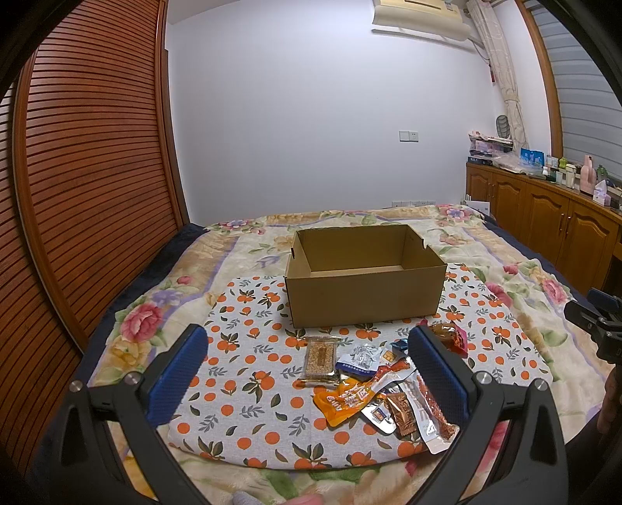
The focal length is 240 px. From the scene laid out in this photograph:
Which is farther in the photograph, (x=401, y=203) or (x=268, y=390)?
(x=401, y=203)

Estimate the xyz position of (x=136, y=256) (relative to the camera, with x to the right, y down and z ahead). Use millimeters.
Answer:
(-601, -7, 677)

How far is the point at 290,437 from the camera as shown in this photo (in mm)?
264

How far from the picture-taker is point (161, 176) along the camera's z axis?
82.8cm

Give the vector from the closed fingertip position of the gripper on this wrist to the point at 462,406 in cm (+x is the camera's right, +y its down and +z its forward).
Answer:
(5.3, 1.7, -7.3)

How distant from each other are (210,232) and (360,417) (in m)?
0.976

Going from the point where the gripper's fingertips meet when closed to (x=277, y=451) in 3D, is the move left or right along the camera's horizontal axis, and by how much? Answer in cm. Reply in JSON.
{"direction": "left", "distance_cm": 4.2}

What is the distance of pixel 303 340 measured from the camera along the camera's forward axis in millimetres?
446

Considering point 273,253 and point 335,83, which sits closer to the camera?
point 273,253

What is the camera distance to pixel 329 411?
0.959ft

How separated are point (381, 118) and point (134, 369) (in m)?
2.085

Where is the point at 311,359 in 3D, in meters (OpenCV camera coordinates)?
(0.004, 0.170, 0.376)

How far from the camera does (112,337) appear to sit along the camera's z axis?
1.245ft

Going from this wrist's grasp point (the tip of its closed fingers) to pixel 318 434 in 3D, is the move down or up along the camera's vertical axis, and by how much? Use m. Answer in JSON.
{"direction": "down", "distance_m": 0.210}

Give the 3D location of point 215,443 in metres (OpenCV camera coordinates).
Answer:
(-0.134, 0.266, 0.247)

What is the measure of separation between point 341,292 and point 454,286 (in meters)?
0.341

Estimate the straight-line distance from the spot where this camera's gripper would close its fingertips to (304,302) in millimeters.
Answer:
308

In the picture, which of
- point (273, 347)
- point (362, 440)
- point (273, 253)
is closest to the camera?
point (362, 440)

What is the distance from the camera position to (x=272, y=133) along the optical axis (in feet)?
5.576

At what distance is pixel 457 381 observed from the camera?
66mm

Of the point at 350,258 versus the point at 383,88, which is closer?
the point at 350,258

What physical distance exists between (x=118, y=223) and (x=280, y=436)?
75.6 centimetres

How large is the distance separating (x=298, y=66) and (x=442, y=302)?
6.289 feet

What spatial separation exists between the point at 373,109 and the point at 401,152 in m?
0.431

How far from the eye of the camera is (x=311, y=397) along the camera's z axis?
32.5 cm

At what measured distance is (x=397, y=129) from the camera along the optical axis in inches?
65.34

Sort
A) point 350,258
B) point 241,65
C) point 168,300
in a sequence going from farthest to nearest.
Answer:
point 241,65, point 350,258, point 168,300
